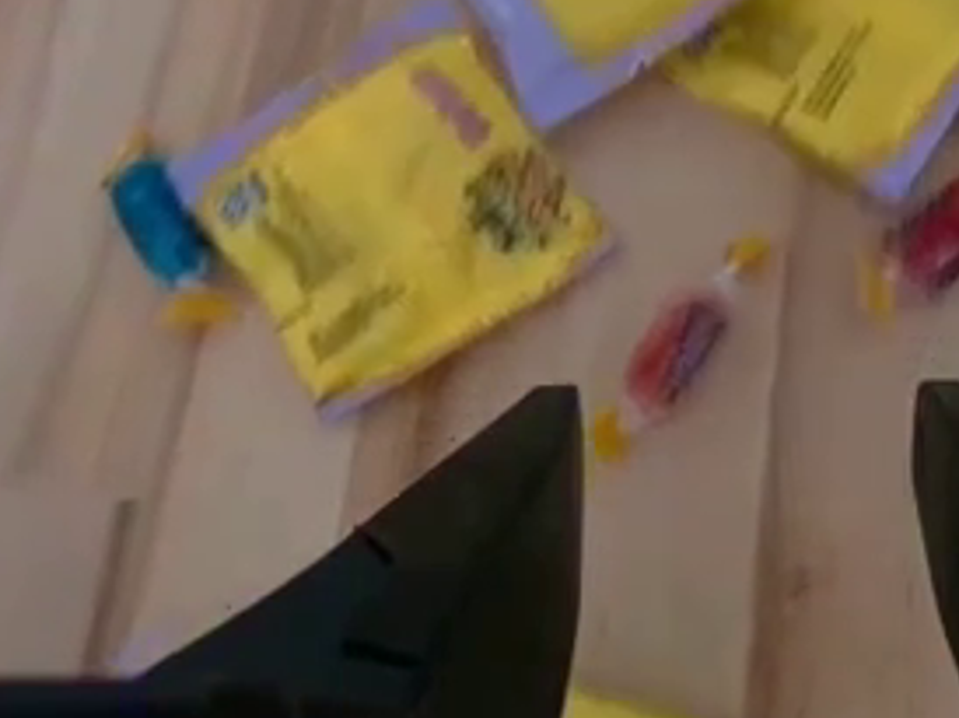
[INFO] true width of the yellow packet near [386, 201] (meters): 0.073
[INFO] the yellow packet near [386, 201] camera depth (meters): 0.260
